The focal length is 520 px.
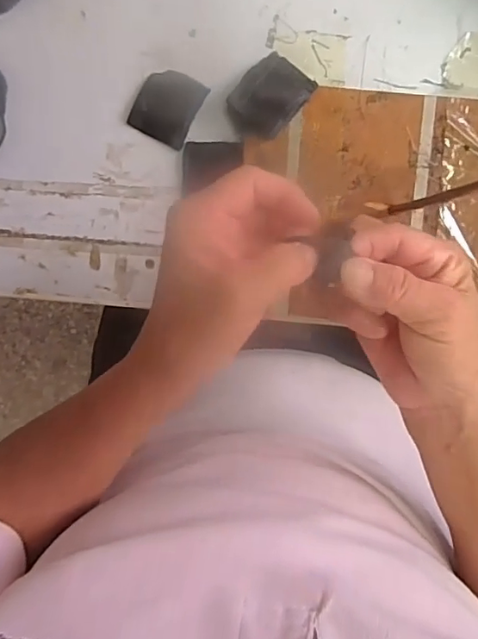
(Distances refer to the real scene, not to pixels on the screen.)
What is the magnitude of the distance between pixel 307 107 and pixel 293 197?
16.8cm

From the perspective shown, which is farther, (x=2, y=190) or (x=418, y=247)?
(x=2, y=190)

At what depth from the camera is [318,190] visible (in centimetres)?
39.2

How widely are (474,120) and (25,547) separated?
0.409 m

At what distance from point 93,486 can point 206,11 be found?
34.6cm

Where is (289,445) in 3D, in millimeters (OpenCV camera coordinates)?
(35, 81, 359)

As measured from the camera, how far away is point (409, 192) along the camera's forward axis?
38.6 cm

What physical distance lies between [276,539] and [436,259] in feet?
0.522

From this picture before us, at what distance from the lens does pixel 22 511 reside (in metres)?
0.313

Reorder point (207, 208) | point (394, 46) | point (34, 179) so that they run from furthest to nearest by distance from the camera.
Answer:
1. point (34, 179)
2. point (394, 46)
3. point (207, 208)

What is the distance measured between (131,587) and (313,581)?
0.082 meters

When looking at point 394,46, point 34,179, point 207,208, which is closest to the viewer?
point 207,208

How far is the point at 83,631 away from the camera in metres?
0.223

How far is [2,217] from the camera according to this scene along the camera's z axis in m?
0.438

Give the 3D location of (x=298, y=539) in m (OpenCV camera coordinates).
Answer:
(0.031, 0.106, 0.273)

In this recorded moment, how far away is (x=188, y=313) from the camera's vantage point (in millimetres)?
235

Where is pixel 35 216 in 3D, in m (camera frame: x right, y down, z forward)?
(-0.165, -0.087, 0.433)

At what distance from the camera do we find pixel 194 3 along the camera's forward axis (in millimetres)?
386

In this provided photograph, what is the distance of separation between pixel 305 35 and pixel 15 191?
26.5 cm

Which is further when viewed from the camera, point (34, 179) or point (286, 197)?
point (34, 179)

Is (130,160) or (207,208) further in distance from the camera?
(130,160)

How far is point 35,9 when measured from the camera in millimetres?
397

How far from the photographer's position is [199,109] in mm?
399
